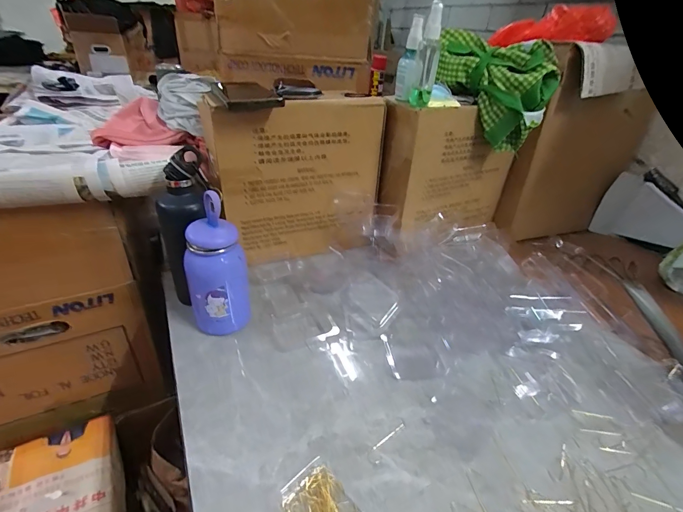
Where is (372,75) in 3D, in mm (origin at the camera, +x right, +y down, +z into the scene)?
(139, -798, 1533)

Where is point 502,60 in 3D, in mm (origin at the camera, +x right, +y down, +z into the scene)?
(267, -325, 577)

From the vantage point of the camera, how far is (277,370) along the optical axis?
0.442 metres

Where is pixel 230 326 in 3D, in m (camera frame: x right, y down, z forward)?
(-0.152, 0.097, 0.478)

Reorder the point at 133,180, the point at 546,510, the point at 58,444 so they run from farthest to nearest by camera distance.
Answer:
the point at 58,444, the point at 133,180, the point at 546,510

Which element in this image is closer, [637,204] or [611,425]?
[611,425]

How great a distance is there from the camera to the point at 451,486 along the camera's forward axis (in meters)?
0.334

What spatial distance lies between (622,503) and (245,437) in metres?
0.372

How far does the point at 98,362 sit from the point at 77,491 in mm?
200

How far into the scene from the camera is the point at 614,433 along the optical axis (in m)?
0.392

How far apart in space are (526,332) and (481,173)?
0.332 metres

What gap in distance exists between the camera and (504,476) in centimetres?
34.5

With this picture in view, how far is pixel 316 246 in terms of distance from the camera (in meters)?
0.666

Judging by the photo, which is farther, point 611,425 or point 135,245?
point 135,245

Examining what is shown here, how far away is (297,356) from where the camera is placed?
1.525 feet

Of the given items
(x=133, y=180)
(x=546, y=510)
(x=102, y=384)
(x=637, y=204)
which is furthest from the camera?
(x=637, y=204)

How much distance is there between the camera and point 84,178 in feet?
1.447

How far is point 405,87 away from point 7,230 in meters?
0.627

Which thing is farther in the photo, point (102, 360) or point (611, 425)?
point (102, 360)

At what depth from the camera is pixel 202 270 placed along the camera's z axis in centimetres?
43.1

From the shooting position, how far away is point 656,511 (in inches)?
12.88

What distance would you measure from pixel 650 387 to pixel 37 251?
0.854 m

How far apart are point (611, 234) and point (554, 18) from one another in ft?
1.700
